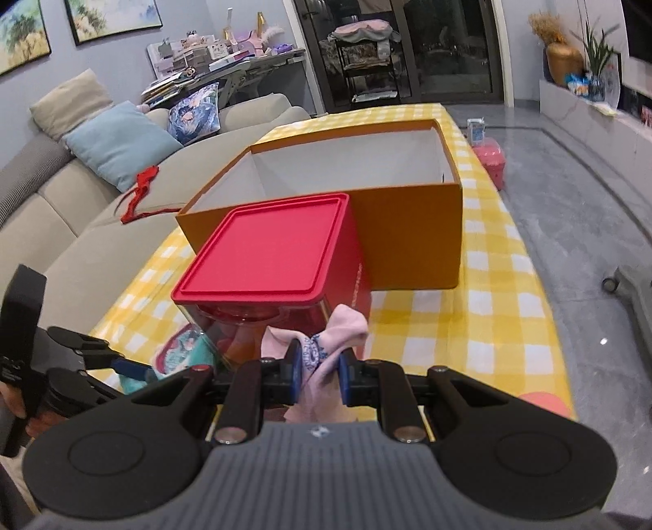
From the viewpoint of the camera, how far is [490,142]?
102.9cm

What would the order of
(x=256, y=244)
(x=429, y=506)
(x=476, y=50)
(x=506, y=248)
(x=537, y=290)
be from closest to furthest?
(x=429, y=506), (x=256, y=244), (x=537, y=290), (x=506, y=248), (x=476, y=50)

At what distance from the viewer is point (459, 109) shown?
80.91 inches

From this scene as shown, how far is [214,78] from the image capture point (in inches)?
52.18

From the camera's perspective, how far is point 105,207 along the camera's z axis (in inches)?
38.56

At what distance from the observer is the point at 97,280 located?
516mm

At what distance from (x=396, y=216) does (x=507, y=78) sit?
8.911ft

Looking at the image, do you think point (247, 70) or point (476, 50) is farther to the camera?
point (476, 50)

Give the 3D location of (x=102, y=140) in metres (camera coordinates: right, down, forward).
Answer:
(-0.895, -0.552, 0.923)

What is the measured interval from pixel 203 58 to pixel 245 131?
113.4 centimetres

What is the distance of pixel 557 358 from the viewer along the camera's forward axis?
0.648 feet

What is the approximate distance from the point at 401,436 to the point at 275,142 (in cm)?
45.8

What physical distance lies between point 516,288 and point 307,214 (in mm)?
219

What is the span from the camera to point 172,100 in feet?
4.564

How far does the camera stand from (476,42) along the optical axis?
178.6cm

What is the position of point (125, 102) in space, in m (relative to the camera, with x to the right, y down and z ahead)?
(-0.953, -0.843, 1.086)

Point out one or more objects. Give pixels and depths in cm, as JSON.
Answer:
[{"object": "open box", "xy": [407, 237], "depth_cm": 25.7}, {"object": "lid", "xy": [264, 252], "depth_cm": 21.2}, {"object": "pink cloth", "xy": [326, 346], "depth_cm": 13.7}]

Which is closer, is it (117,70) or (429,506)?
(429,506)
